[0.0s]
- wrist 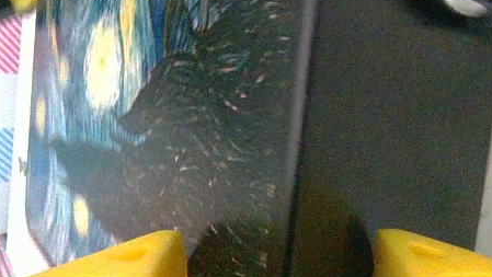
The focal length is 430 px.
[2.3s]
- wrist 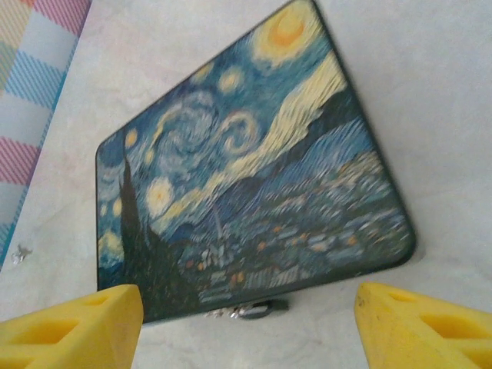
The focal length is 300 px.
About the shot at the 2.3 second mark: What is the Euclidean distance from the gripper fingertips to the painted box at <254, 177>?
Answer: 4.0 inches.
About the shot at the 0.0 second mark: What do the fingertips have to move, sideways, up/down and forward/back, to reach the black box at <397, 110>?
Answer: 1.0 inches right / 1.1 inches up / 0.4 inches forward.
